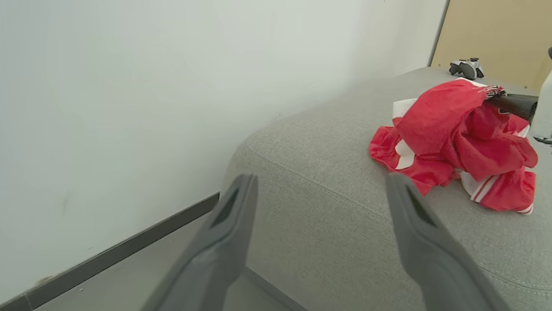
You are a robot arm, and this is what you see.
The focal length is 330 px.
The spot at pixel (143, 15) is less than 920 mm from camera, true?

yep

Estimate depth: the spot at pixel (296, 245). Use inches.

approx. 19.8 in

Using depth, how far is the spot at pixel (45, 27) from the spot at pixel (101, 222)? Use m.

approx. 0.381 m

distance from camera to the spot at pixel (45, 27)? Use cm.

approx. 52.9 cm

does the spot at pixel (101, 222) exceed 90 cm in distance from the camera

nope

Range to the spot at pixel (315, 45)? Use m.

approx. 1.016 m

